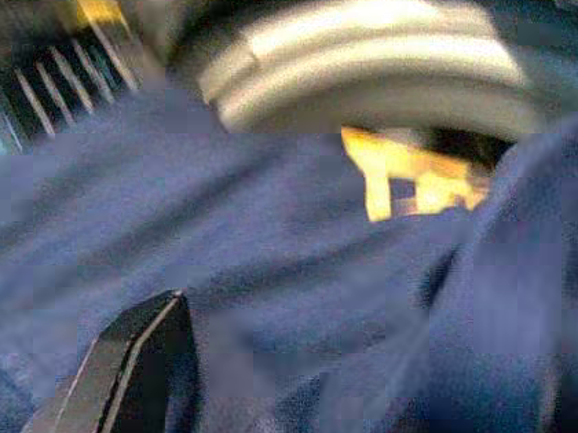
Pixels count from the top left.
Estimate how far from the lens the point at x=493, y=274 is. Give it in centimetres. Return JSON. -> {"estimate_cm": 8.1}
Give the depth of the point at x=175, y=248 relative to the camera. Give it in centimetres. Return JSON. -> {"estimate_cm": 12.9}
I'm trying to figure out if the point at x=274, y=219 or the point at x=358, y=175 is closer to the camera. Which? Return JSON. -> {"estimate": "point at x=274, y=219"}
